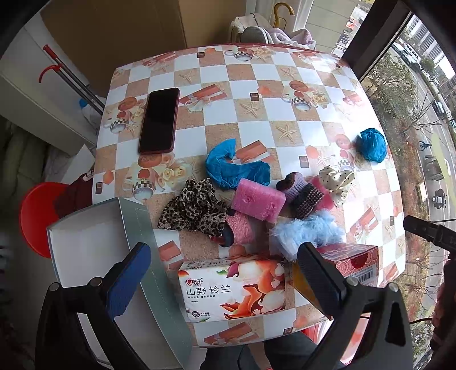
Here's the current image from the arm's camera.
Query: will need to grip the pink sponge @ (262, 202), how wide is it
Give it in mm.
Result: 49 mm
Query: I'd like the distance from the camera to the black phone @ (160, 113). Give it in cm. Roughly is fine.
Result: 33 cm
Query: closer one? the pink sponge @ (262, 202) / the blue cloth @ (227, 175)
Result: The pink sponge
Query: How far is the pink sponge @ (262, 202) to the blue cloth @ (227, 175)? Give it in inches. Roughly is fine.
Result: 3 in
